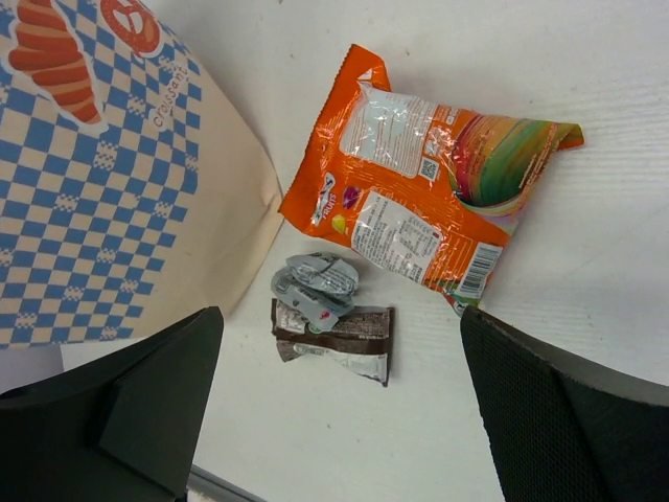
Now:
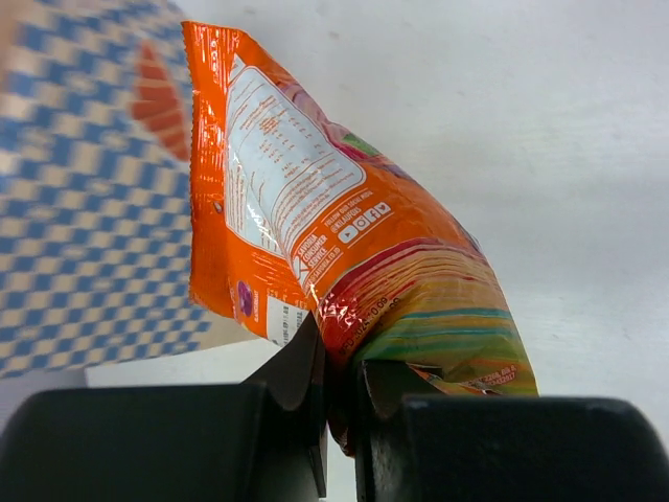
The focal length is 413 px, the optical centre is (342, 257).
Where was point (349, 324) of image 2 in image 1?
moved
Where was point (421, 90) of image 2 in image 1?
hidden
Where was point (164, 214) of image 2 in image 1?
[66, 186]
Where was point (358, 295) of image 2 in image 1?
moved
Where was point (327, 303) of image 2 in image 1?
moved
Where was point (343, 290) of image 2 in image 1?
moved
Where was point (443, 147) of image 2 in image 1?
hidden
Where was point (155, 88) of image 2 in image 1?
[49, 45]
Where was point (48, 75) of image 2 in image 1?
out of view
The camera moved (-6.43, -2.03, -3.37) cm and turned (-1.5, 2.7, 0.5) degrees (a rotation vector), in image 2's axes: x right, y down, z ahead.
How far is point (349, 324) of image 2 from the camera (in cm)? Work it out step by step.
Match in image 1: it moved, so can't triangulate
Depth ~ 9.6 cm
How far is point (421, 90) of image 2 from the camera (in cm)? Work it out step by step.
Match in image 1: hidden, so can't triangulate
Depth ~ 33.3 cm
